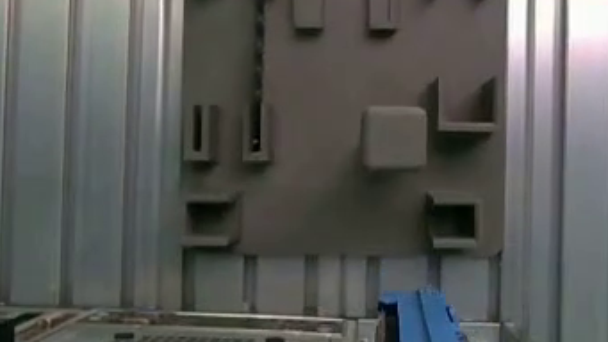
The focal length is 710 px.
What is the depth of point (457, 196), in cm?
42.0
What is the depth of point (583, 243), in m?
0.461
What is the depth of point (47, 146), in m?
0.454
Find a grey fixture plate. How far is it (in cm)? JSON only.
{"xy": [346, 40], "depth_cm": 45.0}
